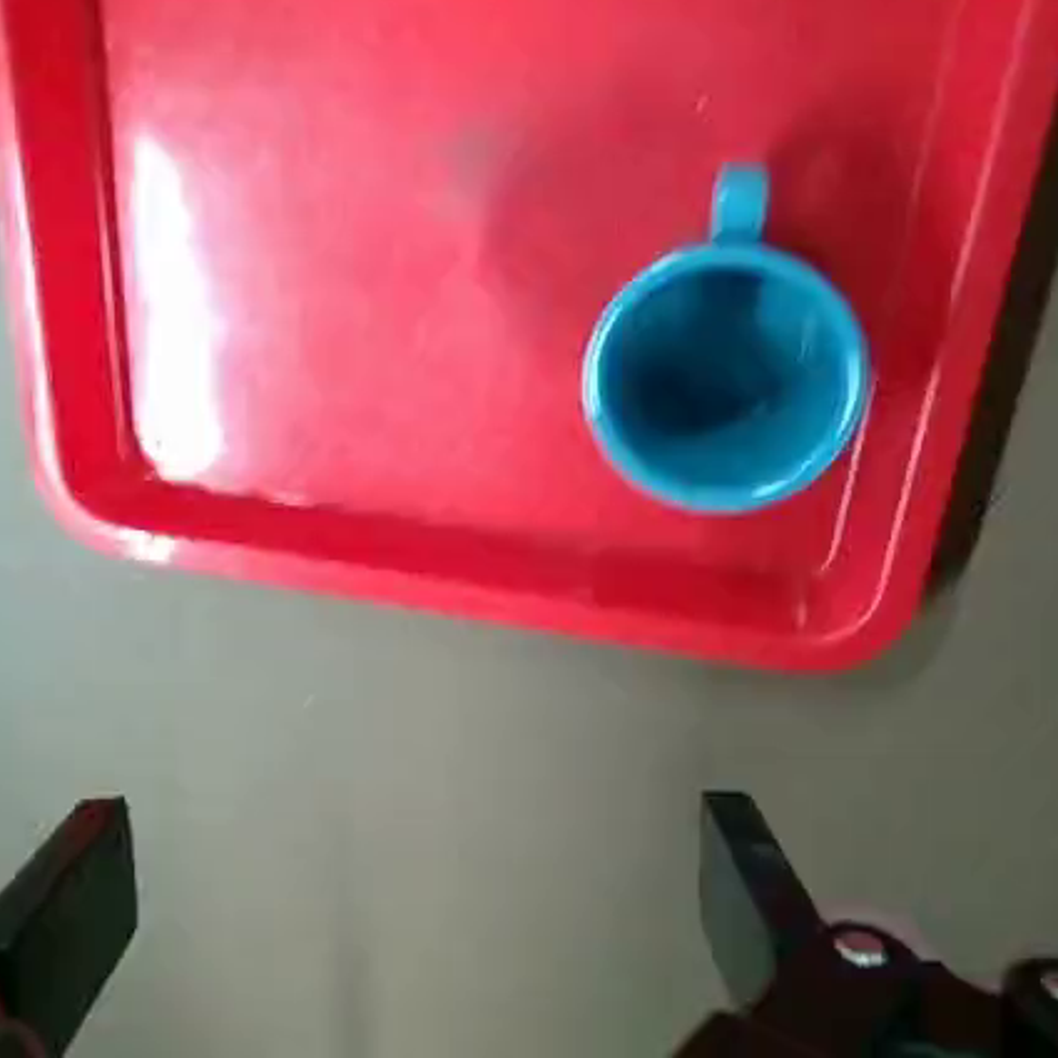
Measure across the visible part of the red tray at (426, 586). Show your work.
Actual span: about 35.5 cm
Opposite edges: (6, 267), (1054, 267)
Span in the image = 1054 - 6 = 1048 px
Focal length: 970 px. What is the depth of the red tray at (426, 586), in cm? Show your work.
Depth = focal length * actual span / span in the image = 970 * 35.5 / 1048 = 32.9 cm
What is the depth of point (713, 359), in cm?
32.6
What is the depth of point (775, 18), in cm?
29.2
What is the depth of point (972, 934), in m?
0.401
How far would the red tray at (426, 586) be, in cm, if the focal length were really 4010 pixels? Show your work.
Depth = focal length * actual span / span in the image = 4010 * 35.5 / 1048 = 135.8 cm
